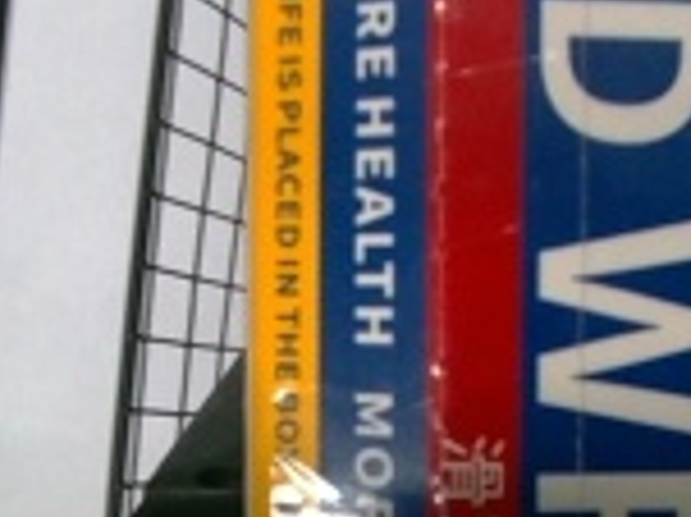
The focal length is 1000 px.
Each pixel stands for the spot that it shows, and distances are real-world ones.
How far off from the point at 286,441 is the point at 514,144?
19mm

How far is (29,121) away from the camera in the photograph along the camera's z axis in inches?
11.84

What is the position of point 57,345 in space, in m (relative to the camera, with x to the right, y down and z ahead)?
(-0.076, 0.024, 0.286)

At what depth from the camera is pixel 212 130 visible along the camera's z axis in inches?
10.73

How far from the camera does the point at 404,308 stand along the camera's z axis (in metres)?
0.051

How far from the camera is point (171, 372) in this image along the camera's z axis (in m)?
0.268

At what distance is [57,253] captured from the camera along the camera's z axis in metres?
0.290

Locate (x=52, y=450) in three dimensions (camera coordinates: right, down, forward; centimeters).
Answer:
(-7.7, 5.2, 28.1)

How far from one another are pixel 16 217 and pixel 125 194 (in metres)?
0.036

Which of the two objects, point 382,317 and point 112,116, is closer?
point 382,317

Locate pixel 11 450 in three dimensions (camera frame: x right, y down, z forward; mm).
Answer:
(-89, 53, 287)

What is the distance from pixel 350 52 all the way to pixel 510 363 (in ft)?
0.058

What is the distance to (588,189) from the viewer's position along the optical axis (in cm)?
4.9

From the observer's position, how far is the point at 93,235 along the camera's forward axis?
0.285 m

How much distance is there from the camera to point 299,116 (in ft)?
0.172

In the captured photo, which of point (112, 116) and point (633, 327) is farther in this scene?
point (112, 116)

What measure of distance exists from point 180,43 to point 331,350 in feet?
0.792

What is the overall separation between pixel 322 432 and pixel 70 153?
0.834 ft

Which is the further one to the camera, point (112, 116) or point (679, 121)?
point (112, 116)

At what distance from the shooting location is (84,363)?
0.921 feet

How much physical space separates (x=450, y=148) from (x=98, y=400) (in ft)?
0.790
